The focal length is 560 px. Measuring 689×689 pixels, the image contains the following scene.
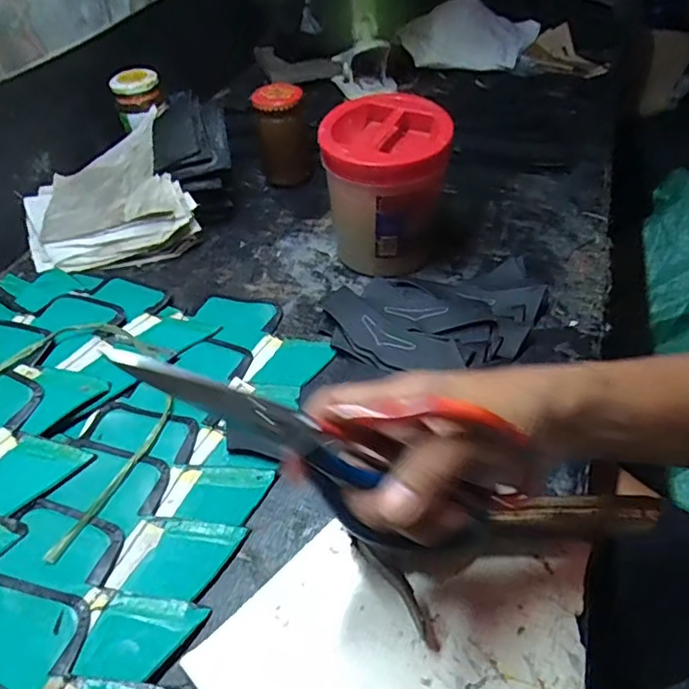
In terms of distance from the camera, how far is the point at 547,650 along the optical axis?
31.1cm

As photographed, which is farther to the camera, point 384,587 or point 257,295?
point 257,295

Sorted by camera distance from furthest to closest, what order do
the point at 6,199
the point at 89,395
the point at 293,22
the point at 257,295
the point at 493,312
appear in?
the point at 293,22
the point at 6,199
the point at 257,295
the point at 493,312
the point at 89,395

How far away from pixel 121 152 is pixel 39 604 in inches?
20.91

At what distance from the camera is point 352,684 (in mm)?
306

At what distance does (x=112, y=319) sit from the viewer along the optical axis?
0.519m

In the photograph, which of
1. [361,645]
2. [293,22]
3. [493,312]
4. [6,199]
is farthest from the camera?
[293,22]

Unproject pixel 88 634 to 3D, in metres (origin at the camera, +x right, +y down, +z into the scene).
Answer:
(-0.153, 0.173, 0.337)

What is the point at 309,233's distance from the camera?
641mm

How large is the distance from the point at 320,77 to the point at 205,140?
0.390 m

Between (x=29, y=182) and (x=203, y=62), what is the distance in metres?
0.523

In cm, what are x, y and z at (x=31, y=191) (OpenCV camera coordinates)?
(-37.8, -18.4, 68.1)

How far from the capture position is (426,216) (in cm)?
59.6

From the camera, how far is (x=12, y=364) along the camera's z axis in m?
0.465

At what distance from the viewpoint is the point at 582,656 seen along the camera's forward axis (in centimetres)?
30.7

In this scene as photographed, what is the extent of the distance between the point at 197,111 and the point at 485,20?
0.522 meters

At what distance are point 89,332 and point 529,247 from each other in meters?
0.441

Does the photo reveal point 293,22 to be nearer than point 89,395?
No

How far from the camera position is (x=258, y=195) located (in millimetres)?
703

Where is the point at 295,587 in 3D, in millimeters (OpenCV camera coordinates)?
(-30, 149, 345)

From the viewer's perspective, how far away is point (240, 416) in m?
0.247

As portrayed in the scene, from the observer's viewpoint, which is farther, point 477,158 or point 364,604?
point 477,158

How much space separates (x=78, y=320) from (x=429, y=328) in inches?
12.45
